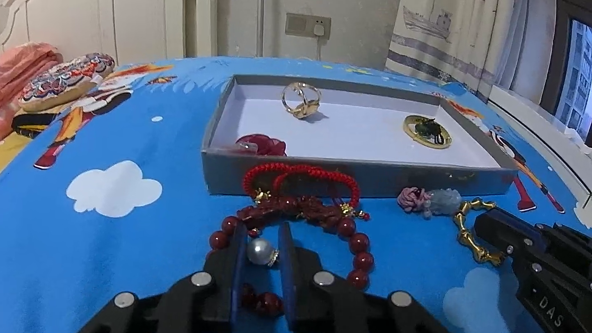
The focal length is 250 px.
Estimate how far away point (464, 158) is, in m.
0.22
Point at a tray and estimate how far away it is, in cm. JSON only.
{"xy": [428, 175], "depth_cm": 15.2}
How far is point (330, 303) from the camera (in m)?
0.06
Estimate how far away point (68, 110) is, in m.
0.28
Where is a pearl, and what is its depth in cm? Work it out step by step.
Pixel: (259, 251)
Edge pixels: (260, 266), (264, 238)
Span in pixels = √((264 − 260)² + (266 − 238)²) = 28 px
Real span ≈ 1.4 cm
Depth = focal length × real span ÷ span in pixels = 250 × 1.4 ÷ 28 = 12.5 cm
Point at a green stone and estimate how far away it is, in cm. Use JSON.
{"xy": [428, 131], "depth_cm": 24.1}
